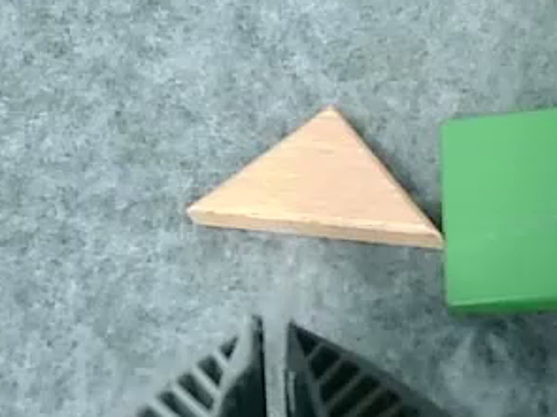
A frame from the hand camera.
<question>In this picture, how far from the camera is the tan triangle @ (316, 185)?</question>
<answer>16.7 cm.</answer>
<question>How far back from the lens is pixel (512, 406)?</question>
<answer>15.9 cm.</answer>
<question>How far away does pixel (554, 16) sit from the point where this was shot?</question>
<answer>17.3 cm.</answer>
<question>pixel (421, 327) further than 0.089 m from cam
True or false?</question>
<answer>True.</answer>
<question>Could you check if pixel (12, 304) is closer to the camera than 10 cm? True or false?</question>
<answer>False.</answer>
